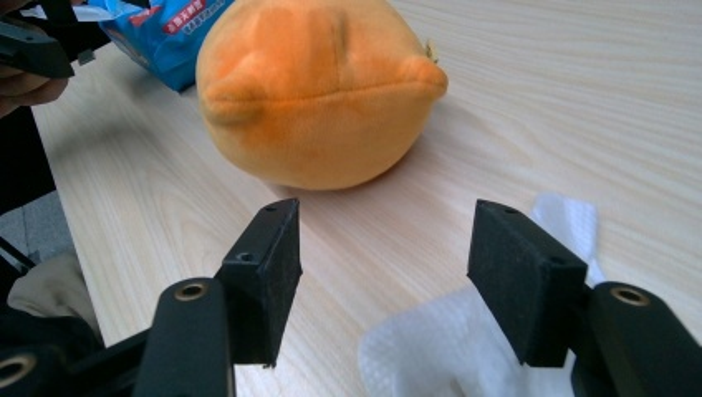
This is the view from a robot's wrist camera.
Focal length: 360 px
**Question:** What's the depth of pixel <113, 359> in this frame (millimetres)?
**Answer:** Around 61mm.

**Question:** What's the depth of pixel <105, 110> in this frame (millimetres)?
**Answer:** Around 381mm.

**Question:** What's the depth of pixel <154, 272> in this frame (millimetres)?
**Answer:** Around 219mm.

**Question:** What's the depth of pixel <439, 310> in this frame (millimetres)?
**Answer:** Around 162mm.

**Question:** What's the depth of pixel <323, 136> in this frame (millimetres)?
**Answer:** Around 166mm.

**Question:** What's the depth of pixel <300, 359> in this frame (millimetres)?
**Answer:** Around 164mm.

